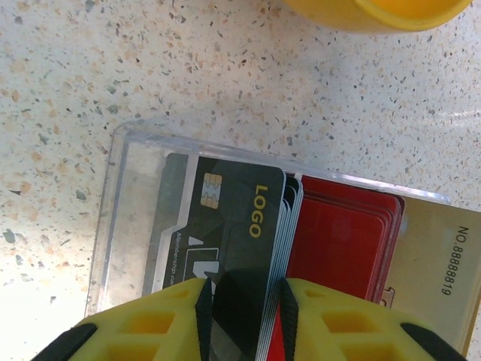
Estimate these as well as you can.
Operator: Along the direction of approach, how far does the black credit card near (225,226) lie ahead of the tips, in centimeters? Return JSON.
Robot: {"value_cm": 0.9}
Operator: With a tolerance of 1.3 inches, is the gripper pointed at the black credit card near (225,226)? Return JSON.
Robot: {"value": true}
